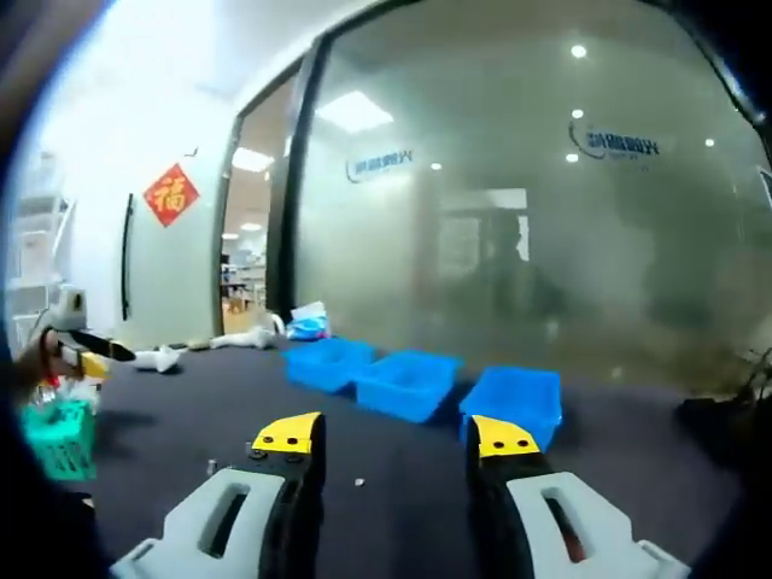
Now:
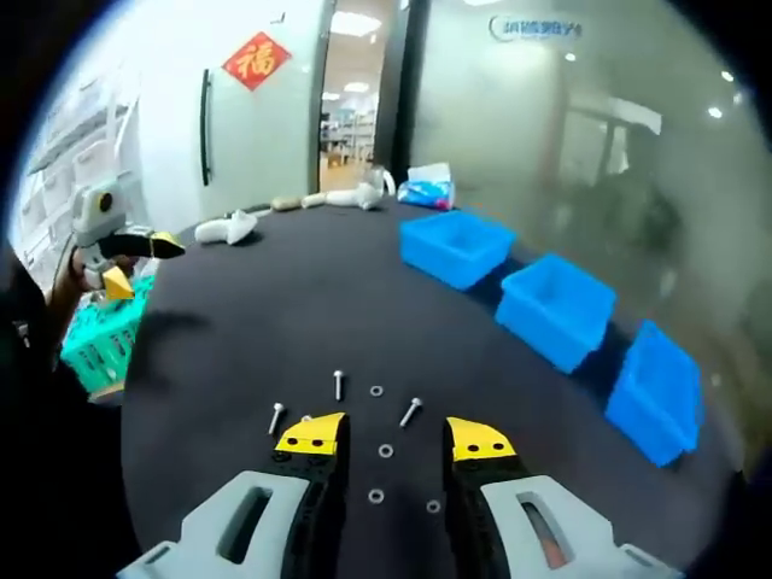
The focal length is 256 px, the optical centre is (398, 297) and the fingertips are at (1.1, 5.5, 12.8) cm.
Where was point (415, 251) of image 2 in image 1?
[297, 370]
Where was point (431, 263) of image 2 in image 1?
[309, 377]
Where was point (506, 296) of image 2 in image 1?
[360, 385]
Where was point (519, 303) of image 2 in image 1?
[374, 387]
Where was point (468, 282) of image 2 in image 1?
[340, 384]
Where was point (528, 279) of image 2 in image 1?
[381, 370]
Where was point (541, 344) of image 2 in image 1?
[395, 410]
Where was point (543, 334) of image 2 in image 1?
[393, 402]
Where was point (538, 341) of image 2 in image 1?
[392, 409]
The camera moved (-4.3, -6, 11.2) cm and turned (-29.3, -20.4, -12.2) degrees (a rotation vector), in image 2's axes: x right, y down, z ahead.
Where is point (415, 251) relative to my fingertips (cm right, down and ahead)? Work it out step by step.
Match in image 1: (297, 370)
Lens distortion: too large to triangulate
Depth ≈ 34.1 cm
Right of the camera = (x − centre x) × depth / focal length = (415 − 398) × 34.1 / 256 = 2.3 cm
Down from the camera = (y − centre y) × depth / focal length = (251 − 297) × 34.1 / 256 = -6.1 cm
Offset = (right, down, depth) − fingertips = (2.3, -6.1, 34.1) − (1.1, 5.5, 12.8) = (1.2, -11.6, 21.3) cm
Is that point where the fingertips would close? no
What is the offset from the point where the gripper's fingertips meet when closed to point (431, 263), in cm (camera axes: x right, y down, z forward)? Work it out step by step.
Match in image 1: (309, 377)
Lens distortion: too large to triangulate
Depth ≈ 33.1 cm
Right of the camera = (x − centre x) × depth / focal length = (431 − 398) × 33.1 / 256 = 4.3 cm
Down from the camera = (y − centre y) × depth / focal length = (263 − 297) × 33.1 / 256 = -4.4 cm
Offset = (right, down, depth) − fingertips = (4.3, -4.4, 33.1) − (1.1, 5.5, 12.8) = (3.2, -9.9, 20.3) cm
Is that point where the fingertips would close? no
